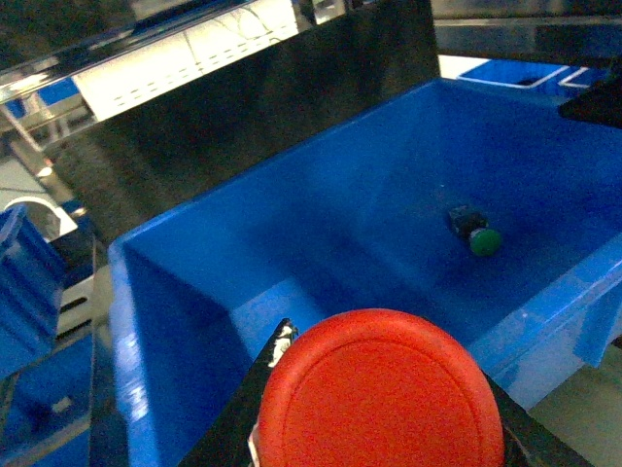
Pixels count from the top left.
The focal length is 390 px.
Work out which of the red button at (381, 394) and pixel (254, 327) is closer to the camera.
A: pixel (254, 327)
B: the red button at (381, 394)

B: the red button at (381, 394)

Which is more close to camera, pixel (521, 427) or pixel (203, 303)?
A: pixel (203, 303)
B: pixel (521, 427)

B: pixel (521, 427)

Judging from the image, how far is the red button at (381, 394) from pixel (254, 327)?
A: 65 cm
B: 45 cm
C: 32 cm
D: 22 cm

B: 45 cm

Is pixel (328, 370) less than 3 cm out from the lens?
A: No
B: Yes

A: No

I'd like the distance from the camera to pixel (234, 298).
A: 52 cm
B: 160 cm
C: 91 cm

A: 52 cm

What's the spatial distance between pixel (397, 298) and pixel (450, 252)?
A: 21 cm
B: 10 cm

B: 10 cm

